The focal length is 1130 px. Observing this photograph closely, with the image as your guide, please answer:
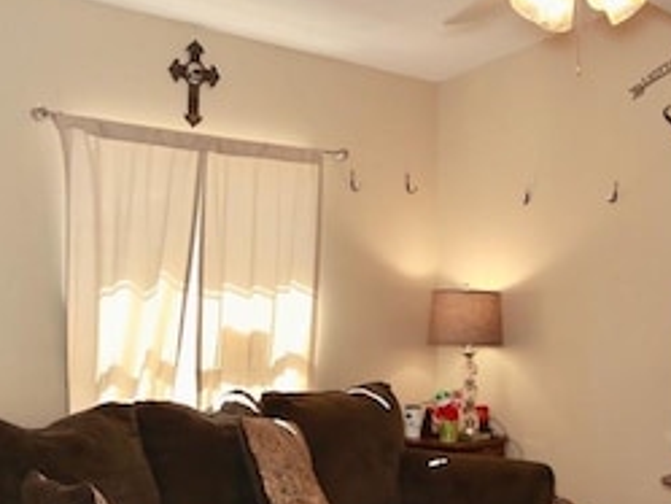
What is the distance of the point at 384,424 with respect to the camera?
4802 millimetres

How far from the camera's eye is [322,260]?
17.5 ft

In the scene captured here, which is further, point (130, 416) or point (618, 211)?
point (618, 211)

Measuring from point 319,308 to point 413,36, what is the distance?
52.3 inches

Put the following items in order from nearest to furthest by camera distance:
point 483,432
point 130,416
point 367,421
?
point 130,416 < point 367,421 < point 483,432

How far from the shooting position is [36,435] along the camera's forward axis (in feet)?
11.8

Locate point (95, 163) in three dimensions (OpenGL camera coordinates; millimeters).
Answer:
(-908, 334, -4254)

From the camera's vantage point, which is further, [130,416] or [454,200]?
[454,200]

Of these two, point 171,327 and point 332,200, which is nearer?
point 171,327

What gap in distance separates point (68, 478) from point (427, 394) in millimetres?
2734

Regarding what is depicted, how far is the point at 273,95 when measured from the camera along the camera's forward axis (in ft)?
16.8

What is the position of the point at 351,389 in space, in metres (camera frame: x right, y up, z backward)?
(0.07, -0.64, -5.26)

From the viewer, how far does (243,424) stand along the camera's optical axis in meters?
4.13

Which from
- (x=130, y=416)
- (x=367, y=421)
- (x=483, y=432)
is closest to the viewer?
(x=130, y=416)

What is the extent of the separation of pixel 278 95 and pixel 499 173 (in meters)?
1.29

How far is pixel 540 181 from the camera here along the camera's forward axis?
5587 mm

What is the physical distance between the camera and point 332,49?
5.32 metres

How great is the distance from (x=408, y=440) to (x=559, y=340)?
863 millimetres

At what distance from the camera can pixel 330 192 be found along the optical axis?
5392 millimetres

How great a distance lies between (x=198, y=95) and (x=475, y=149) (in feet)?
5.66

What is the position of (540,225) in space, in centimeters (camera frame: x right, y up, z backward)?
(99, 13, -557)

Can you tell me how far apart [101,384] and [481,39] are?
8.21 feet

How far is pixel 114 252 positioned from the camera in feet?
14.2
